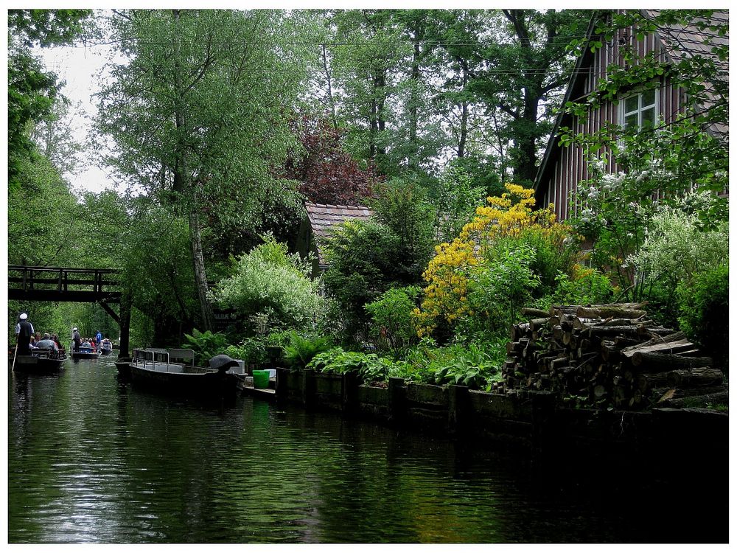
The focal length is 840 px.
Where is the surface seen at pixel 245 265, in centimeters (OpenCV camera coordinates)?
(-416, -39, 2836)

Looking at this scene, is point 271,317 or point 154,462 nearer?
point 154,462

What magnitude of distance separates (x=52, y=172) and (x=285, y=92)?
21483 millimetres

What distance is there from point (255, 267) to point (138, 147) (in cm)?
665

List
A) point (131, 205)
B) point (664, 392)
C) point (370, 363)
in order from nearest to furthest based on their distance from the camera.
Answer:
1. point (664, 392)
2. point (370, 363)
3. point (131, 205)

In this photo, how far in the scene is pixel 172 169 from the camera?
1254 inches

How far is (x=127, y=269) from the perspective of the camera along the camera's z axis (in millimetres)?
33875

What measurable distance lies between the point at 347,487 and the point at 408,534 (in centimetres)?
233

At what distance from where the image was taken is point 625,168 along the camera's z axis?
1371 cm

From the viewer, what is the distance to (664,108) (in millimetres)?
19906

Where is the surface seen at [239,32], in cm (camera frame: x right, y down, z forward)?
(-465, -875, 3019)

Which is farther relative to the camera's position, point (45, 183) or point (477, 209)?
point (45, 183)

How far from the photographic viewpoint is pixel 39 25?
2069 centimetres

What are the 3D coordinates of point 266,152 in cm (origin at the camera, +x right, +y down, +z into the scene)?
(-393, -475, 3238)

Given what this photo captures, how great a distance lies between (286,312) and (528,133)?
15.2 meters

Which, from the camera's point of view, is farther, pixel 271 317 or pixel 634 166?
pixel 271 317

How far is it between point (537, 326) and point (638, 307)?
1.50 metres

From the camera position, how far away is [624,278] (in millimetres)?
16719

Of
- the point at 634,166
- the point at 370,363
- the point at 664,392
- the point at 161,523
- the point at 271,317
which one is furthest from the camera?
the point at 271,317

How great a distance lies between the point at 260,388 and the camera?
2272 centimetres

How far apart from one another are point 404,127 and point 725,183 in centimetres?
2918

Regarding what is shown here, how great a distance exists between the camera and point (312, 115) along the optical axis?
40156mm

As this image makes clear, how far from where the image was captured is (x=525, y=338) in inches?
505
